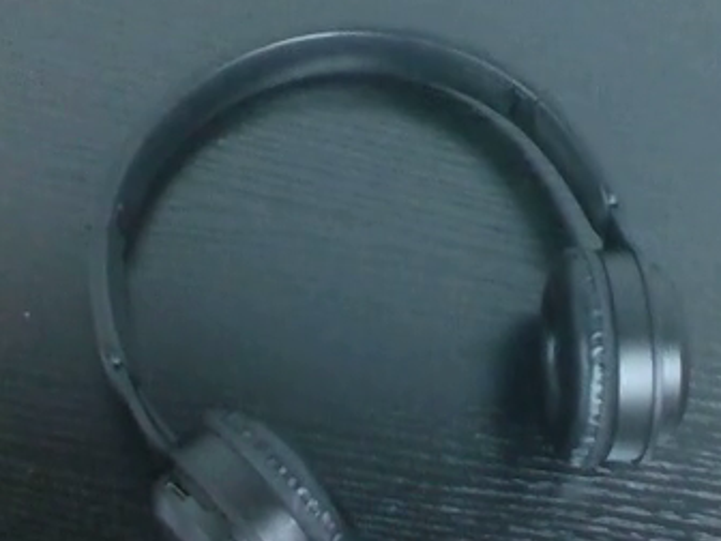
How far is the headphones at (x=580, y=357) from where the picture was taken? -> Estimated at 39.0cm.
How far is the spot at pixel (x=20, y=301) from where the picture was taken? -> Estimated at 43.6cm.
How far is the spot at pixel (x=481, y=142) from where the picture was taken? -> Estimated at 47.3cm.
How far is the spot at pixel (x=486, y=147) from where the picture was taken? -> Estimated at 47.2cm.
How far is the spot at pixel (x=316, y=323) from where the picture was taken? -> Estimated at 44.3cm.
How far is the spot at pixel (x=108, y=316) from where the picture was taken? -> Estimated at 41.5cm.
